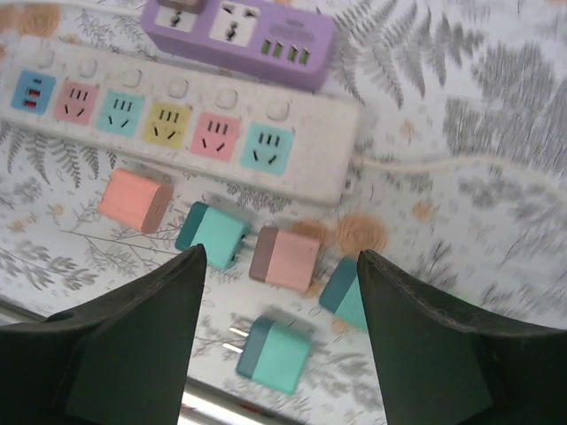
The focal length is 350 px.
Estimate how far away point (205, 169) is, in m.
0.265
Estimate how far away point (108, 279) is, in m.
0.298
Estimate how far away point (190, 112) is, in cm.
27.1
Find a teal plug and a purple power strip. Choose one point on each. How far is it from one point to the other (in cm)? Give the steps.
Teal plug: pixel (211, 227), depth ~ 26.3 cm
Purple power strip: pixel (272, 42), depth ~ 26.9 cm
Difference in the image plane ~ 15.1 cm
Depth difference = 26.9 - 26.3 = 0.6 cm
Total distance = sqrt(difference in the image plane**2 + depth difference**2) = sqrt(15.1**2 + 0.6**2) = 15.1 cm
